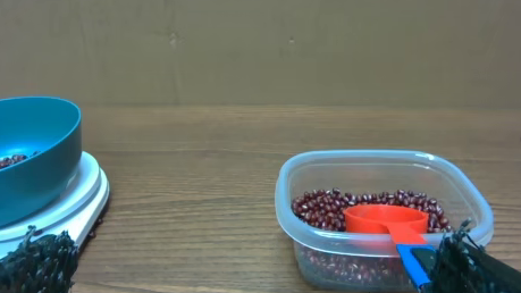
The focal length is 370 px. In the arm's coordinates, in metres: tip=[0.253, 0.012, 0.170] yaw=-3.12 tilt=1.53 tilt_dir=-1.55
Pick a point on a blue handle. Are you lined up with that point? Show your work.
Blue handle: pixel (414, 270)
Where the gripper would land, going straight down: below the image
Offset right in the image ≈ 0.083 m
Offset up in the image ≈ 0.070 m
Image right, in the arm's axes = (cos(yaw), sin(yaw)) = (cos(-3.12), sin(-3.12)) = (-1.000, -0.022)
Image up, in the arm's axes = (-sin(yaw), cos(yaw)) = (0.022, -1.000)
Move = offset right * image right + offset up * image up = 0.083 * (-1.000, -0.022) + 0.070 * (0.022, -1.000) = (-0.081, -0.072) m
Target = tip + move = (0.253, 0.012) + (-0.081, -0.072) = (0.172, -0.060) m
Distance to move = sqrt((-0.081)^2 + (-0.072)^2) = 0.108 m
Lined up (within 0.02 m)? 0.108 >= 0.02, so no
